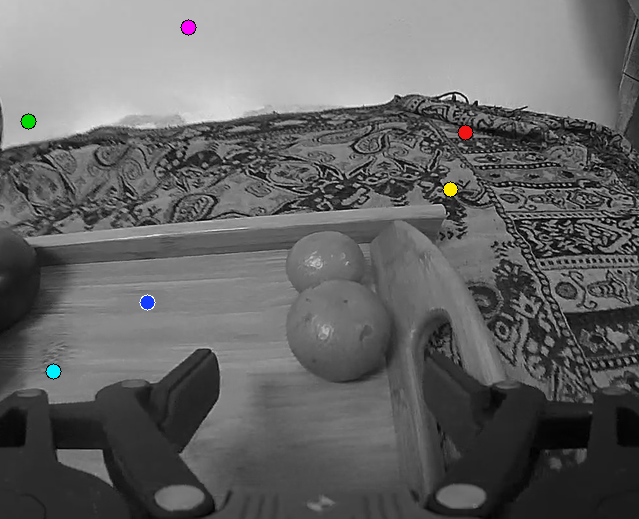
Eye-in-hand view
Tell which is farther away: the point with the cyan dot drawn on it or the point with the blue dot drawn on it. point with the blue dot drawn on it
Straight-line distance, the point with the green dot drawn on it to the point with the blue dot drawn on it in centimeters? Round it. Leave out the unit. 53
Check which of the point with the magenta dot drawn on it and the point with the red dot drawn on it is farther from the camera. point with the magenta dot drawn on it
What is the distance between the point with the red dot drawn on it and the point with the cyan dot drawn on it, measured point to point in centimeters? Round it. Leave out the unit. 39
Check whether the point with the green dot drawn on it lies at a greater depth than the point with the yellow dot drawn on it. Yes
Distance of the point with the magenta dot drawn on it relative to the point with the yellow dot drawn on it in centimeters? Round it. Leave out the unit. 39
